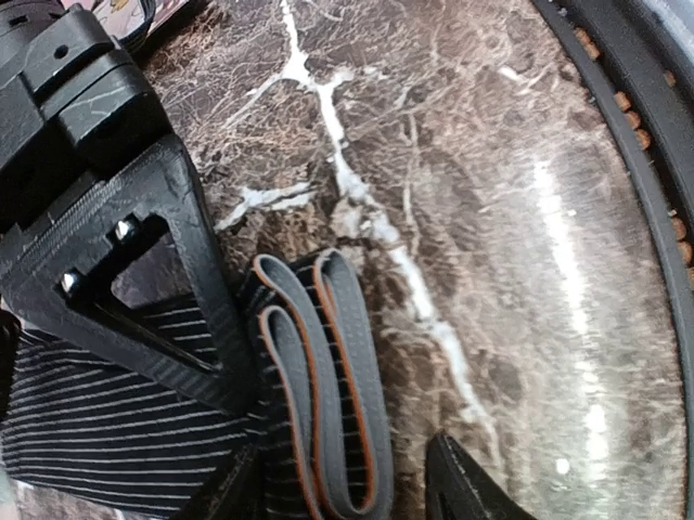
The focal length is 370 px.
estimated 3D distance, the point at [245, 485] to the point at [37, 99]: 94 millimetres
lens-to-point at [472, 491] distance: 63 millimetres
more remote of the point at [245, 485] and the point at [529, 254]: the point at [529, 254]
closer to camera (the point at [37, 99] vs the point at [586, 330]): the point at [37, 99]
